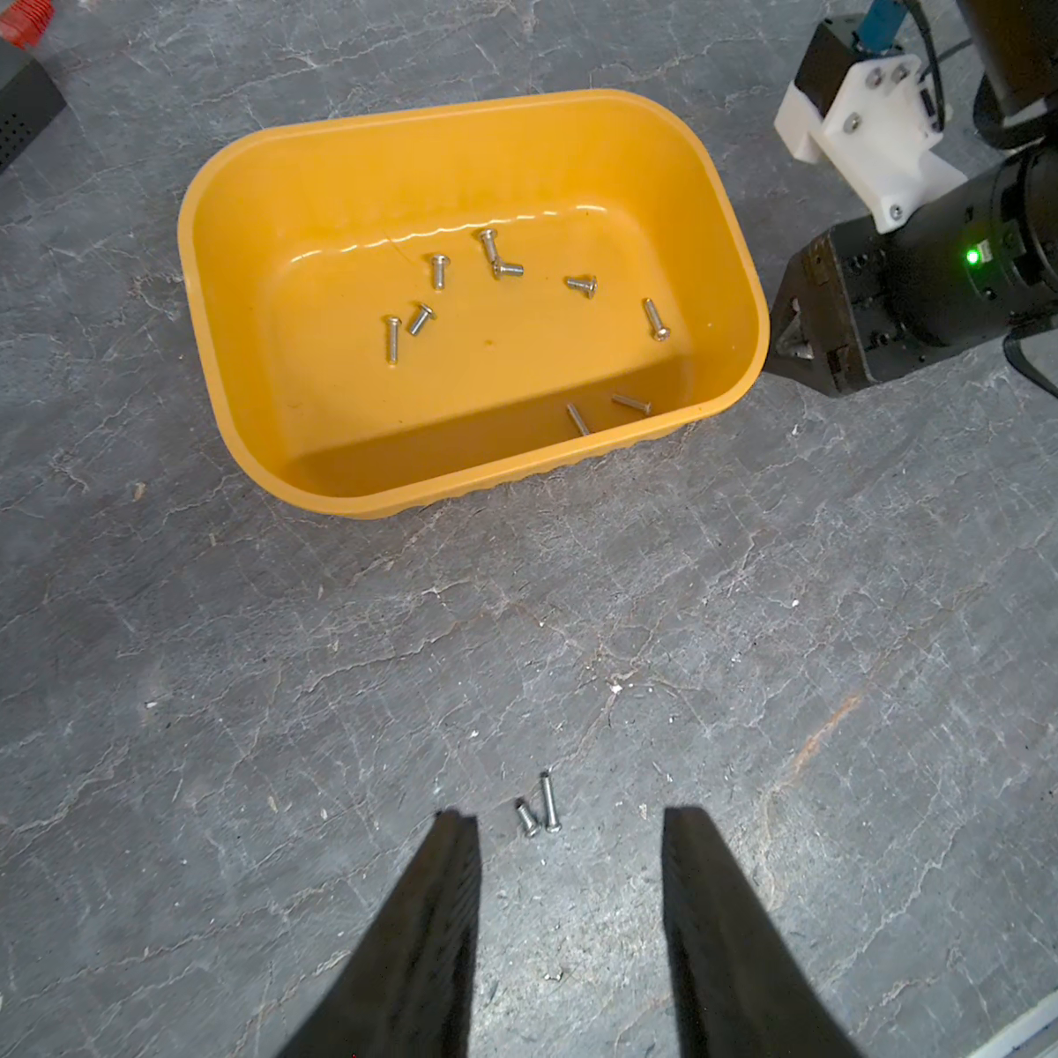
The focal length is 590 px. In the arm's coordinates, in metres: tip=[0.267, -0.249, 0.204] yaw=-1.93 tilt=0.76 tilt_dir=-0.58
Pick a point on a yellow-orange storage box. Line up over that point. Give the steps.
Yellow-orange storage box: pixel (221, 301)
Where the gripper would land: (479, 742)
Error right in the picture ≈ -0.117 m
Error up in the picture ≈ 0.172 m
Picture right, in the arm's axes = (cos(yaw), sin(yaw)) = (cos(-1.93), sin(-1.93)) = (-0.352, -0.936)
Picture up, in the arm's axes = (-sin(yaw), cos(yaw)) = (0.936, -0.352)
Move = error right × picture right + error up × picture up = -0.117 × (-0.352, -0.936) + 0.172 × (0.936, -0.352) = (0.202, 0.049) m
Goal = tip + move = (0.267, -0.249) + (0.202, 0.049) = (0.469, -0.200) m
Distance to move = √(0.202² + 0.049²) = 0.208 m
Already lined up (within 0.02 m)? 0.208 ≥ 0.02, so no
